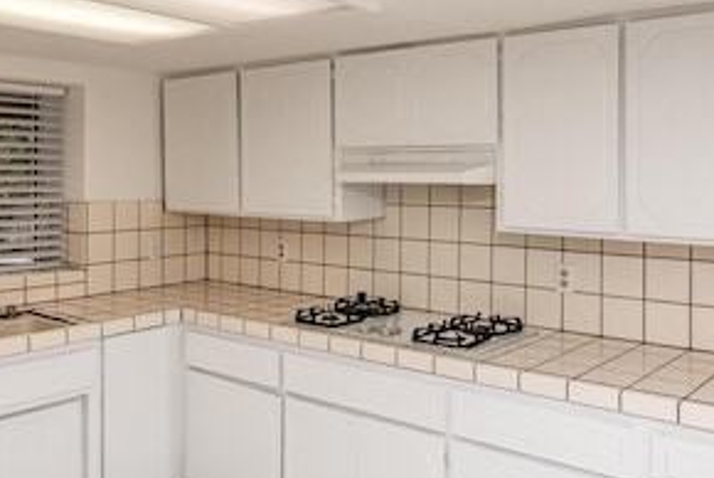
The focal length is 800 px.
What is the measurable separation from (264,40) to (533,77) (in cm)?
98

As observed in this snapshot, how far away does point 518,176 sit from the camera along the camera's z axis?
271cm

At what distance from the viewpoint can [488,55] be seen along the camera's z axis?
109 inches

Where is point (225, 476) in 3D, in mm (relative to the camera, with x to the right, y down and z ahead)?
(-551, 992, 3285)

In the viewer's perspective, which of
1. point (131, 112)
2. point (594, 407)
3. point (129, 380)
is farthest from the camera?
point (131, 112)

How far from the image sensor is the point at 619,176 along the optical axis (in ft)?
8.24

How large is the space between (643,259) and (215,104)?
1989 mm

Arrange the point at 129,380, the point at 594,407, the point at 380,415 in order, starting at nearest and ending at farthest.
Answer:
the point at 594,407
the point at 380,415
the point at 129,380

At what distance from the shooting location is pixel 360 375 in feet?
9.15

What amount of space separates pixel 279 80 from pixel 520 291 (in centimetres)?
133

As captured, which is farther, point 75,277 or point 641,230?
point 75,277

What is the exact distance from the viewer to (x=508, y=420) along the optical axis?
242 cm

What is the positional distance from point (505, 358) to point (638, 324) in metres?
0.56

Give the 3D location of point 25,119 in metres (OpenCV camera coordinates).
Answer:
(-1.52, -0.54, 3.65)

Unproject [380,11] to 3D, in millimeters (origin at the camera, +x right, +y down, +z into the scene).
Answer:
(68, -684, 2451)

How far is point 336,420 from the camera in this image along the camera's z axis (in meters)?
2.88

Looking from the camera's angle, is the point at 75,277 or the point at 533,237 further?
the point at 75,277

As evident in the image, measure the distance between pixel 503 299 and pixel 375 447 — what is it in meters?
0.78

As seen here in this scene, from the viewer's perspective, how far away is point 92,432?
3.10m

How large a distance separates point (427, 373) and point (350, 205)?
938 millimetres

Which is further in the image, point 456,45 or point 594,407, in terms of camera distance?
point 456,45

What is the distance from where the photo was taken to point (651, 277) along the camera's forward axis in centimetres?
277

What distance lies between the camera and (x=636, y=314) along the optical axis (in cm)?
279
